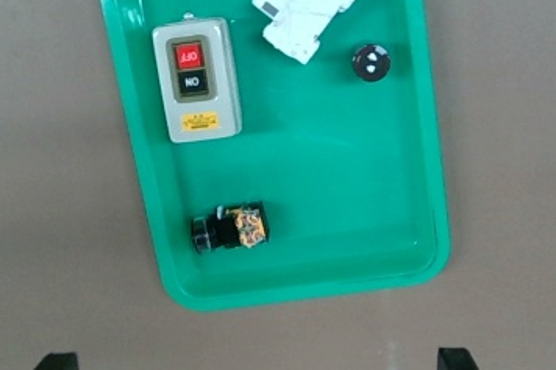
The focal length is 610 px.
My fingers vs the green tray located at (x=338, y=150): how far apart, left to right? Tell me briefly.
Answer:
Maybe 0.044 m to the right.
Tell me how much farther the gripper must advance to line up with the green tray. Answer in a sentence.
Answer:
It's 0.388 m.
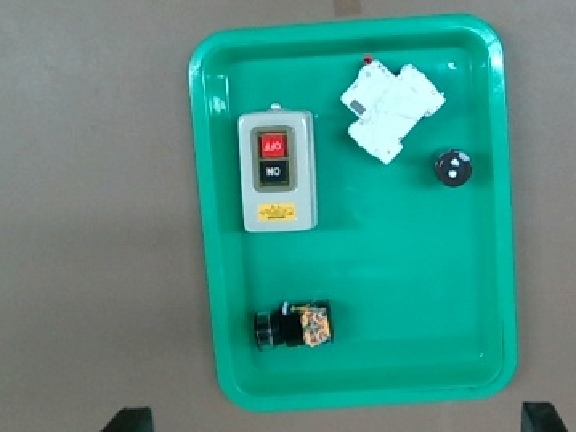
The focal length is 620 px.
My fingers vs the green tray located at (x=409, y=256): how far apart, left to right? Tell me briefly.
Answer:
Maybe 0.036 m to the right.
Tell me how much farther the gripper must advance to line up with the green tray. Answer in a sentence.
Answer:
It's 0.393 m.
